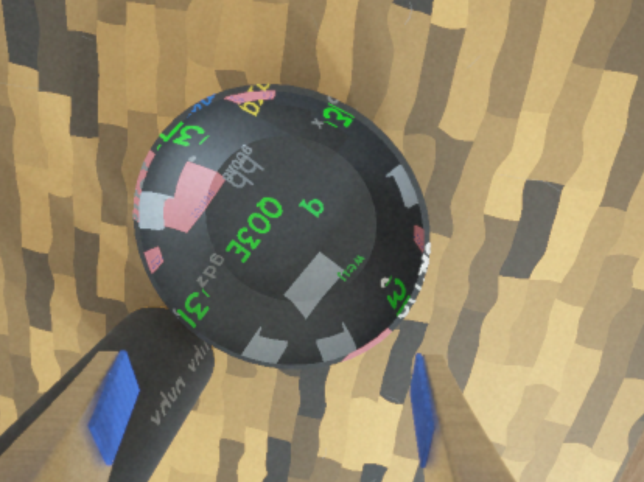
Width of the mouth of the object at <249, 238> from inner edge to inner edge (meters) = 0.116
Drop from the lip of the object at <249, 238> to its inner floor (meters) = 0.022
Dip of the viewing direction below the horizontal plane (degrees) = 67
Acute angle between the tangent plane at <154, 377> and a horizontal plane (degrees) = 90
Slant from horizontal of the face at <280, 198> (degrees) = 0
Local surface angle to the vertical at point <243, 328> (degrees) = 41
